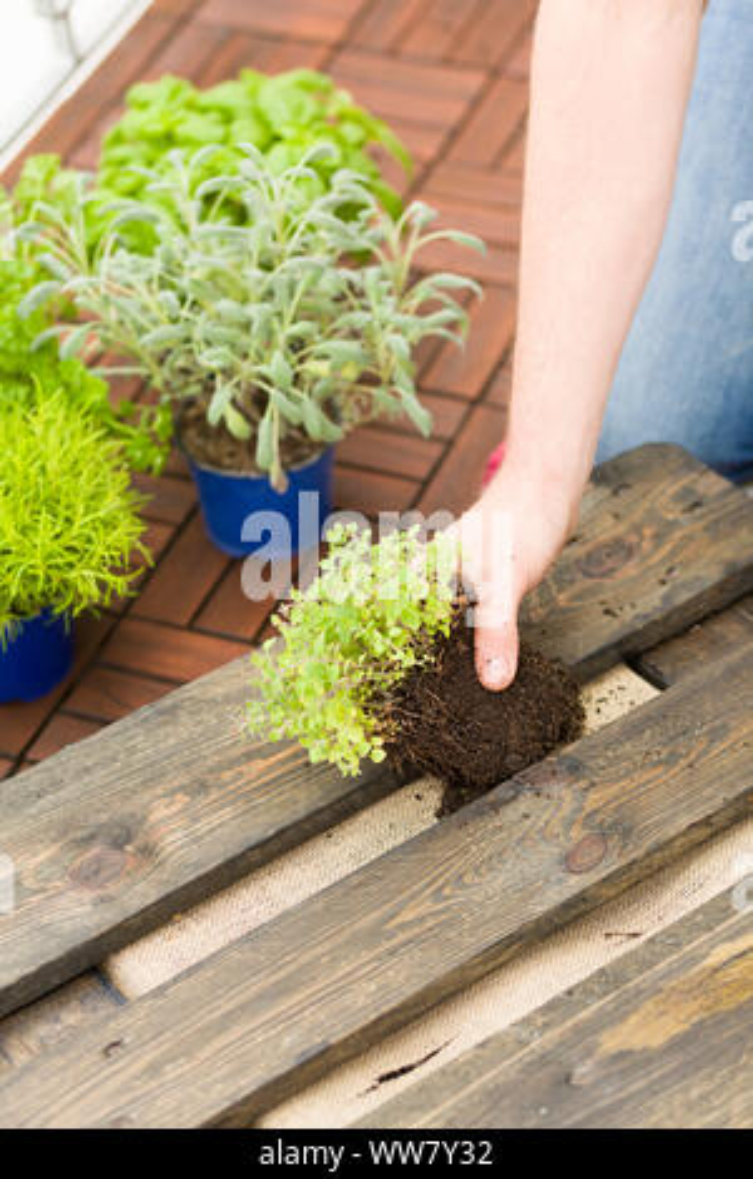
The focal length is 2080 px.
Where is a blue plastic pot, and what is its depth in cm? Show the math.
Location: (264, 507)
Endpoints: (204, 512), (330, 505)
Apparent size = √((330 − 204)² + (512 − 505)²) = 126 px
Real size ≈ 10.3 cm
Depth = focal length × real size / apparent size = 2080 × 10.3 / 126 = 170.0 cm
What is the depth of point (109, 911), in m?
1.242
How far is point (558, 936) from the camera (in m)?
1.240
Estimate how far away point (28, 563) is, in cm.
147.5
